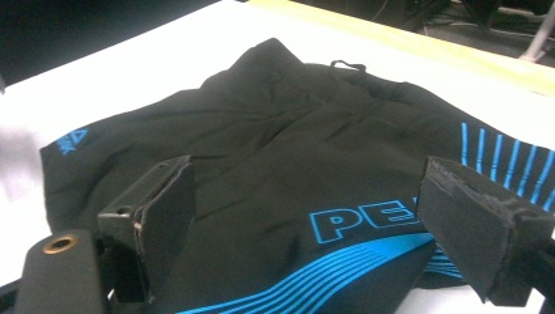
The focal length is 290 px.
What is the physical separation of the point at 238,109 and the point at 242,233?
0.147 meters

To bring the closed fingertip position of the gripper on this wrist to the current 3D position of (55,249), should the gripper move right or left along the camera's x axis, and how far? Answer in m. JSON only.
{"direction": "left", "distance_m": 0.055}

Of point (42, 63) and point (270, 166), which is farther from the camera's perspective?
point (42, 63)

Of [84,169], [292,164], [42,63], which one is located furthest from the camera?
[42,63]

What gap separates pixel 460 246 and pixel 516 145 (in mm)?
213

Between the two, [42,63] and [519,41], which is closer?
[42,63]

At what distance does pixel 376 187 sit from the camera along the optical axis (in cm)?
22.0

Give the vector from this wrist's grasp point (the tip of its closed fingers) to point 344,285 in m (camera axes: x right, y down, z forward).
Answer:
(0.025, 0.059, 0.030)

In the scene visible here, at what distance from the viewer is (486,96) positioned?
28.9 cm

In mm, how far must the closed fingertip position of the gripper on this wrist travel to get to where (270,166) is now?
136

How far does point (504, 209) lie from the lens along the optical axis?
2.42 inches

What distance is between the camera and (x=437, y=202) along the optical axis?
0.083 metres

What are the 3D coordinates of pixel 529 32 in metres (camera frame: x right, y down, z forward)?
(1.284, -0.634, 1.441)

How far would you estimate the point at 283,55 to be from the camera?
13.98 inches

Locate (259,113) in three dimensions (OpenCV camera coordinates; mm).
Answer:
(-18, -46, 300)

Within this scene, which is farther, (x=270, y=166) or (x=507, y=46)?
(x=507, y=46)

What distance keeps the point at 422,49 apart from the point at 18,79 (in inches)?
24.67

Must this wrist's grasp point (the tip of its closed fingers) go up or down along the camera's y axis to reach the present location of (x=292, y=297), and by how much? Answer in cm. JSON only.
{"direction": "down", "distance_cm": 6.7}

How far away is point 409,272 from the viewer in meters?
0.149

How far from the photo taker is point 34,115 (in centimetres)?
37.0

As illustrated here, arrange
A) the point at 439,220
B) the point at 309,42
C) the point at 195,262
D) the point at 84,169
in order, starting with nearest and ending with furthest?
the point at 439,220 → the point at 195,262 → the point at 84,169 → the point at 309,42

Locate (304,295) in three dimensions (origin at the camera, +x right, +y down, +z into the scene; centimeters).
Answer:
(1.4, 7.2, 14.7)

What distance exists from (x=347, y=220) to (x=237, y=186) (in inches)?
3.75

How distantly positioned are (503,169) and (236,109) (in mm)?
246

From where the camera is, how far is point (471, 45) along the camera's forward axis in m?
1.477

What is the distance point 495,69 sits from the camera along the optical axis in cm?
35.1

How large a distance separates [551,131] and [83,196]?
420 millimetres
